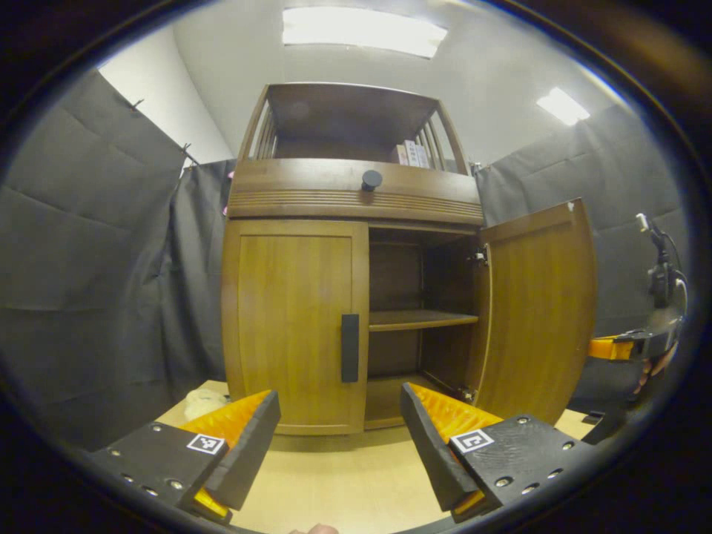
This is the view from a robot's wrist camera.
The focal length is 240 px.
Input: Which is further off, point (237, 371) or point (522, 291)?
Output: point (237, 371)
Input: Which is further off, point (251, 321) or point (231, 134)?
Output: point (231, 134)
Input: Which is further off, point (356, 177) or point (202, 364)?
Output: point (202, 364)
